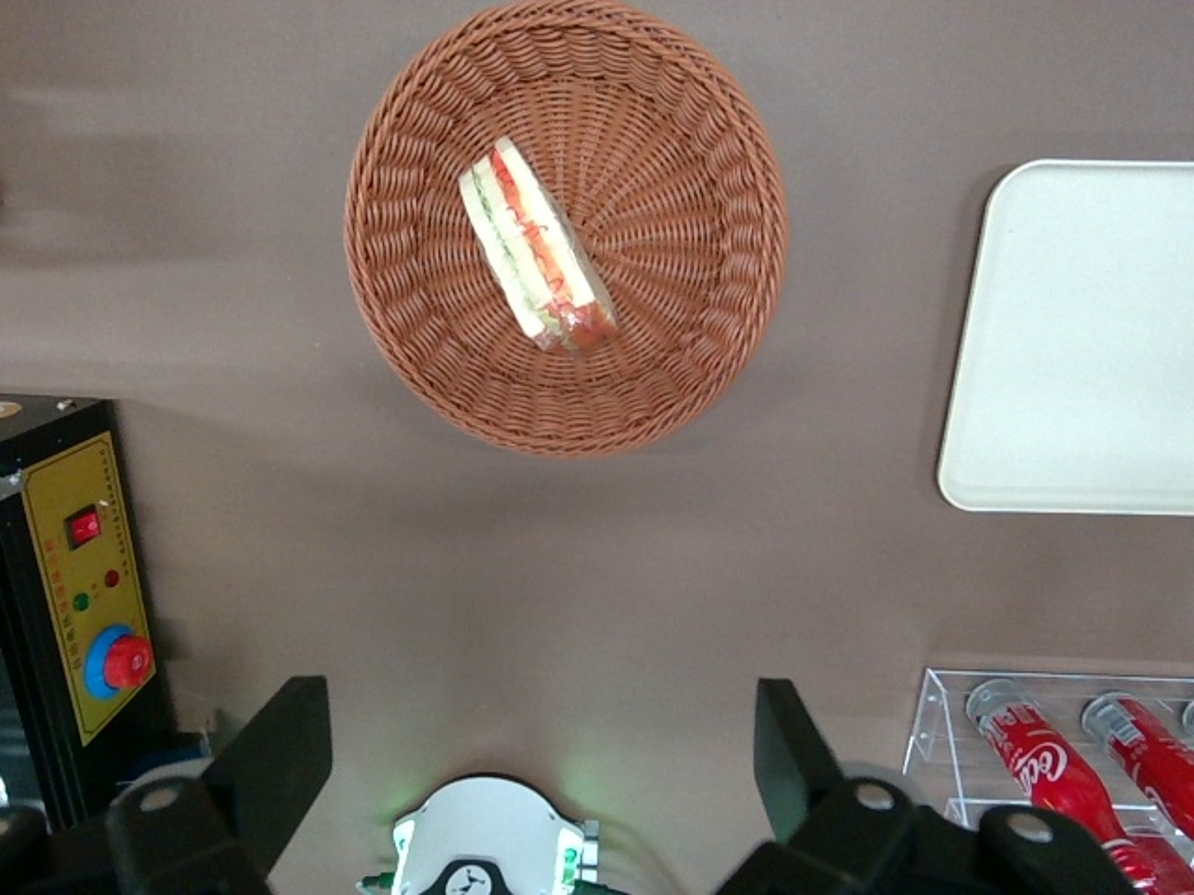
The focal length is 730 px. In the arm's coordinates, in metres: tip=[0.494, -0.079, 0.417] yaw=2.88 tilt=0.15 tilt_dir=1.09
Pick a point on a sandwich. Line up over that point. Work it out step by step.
Sandwich: pixel (538, 248)
Where the gripper would land: (599, 361)
Error right in the image ≈ -0.033 m
Error up in the image ≈ 0.085 m
Image right, in the arm's axes = (cos(yaw), sin(yaw)) = (cos(2.88), sin(2.88)) = (-0.966, 0.259)
Image up, in the arm's axes = (-sin(yaw), cos(yaw)) = (-0.259, -0.966)
Move = error right * image right + error up * image up = -0.033 * (-0.966, 0.259) + 0.085 * (-0.259, -0.966) = (0.010, -0.091) m
New position = tip + move = (0.494, -0.079) + (0.010, -0.091) = (0.504, -0.170) m
Distance to move = sqrt(0.010^2 + (-0.091)^2) = 0.092 m
Lined up before the move (within 0.02 m)? 0.092 >= 0.02, so no
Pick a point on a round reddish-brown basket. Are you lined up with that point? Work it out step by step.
Round reddish-brown basket: pixel (691, 353)
Where the gripper would land: (599, 361)
Error right in the image ≈ 0.067 m
Error up in the image ≈ 0.008 m
Image right, in the arm's axes = (cos(yaw), sin(yaw)) = (cos(2.88), sin(2.88)) = (-0.966, 0.259)
Image up, in the arm's axes = (-sin(yaw), cos(yaw)) = (-0.259, -0.966)
Move = error right * image right + error up * image up = 0.067 * (-0.966, 0.259) + 0.008 * (-0.259, -0.966) = (-0.067, 0.010) m
New position = tip + move = (0.494, -0.079) + (-0.067, 0.010) = (0.427, -0.069) m
Distance to move = sqrt((-0.067)^2 + 0.010^2) = 0.068 m
Lined up (within 0.02 m)? 0.068 >= 0.02, so no
